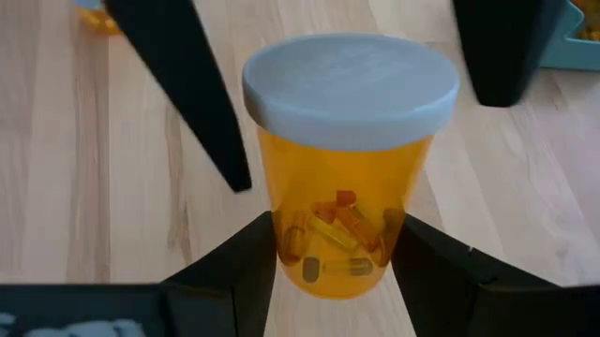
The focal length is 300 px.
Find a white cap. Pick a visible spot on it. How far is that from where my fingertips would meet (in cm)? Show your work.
Where the fingertips would meet: pixel (331, 221), depth ≈ 10.9 cm
White cap: pixel (349, 92), depth ≈ 5.5 cm
Ahead = object depth - fingertip depth = 5.5 - 10.9 = -5.4 cm
Right of the fingertips ≈ -0.2 cm
Down from the fingertips ≈ -3.2 cm
Straight-line distance = √(ahead² + right² + down²) = √((-5.4)² + (-0.2)² + (-3.2)²) = 6.3 cm
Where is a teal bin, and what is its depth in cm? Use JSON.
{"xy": [572, 52], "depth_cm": 27.8}
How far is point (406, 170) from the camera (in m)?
0.06
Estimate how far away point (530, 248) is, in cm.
24.4
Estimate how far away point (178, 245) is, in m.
0.20
